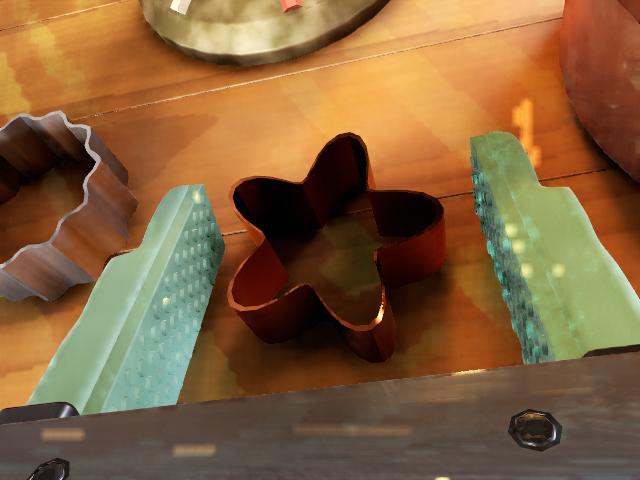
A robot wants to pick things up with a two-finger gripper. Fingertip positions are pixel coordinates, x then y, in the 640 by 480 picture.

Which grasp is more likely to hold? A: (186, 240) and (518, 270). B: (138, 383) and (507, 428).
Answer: A

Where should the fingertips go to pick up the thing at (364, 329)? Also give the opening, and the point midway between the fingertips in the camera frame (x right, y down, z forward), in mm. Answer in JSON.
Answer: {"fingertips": [[205, 225], [491, 292]], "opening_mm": 77, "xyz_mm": [4, 4, 154]}

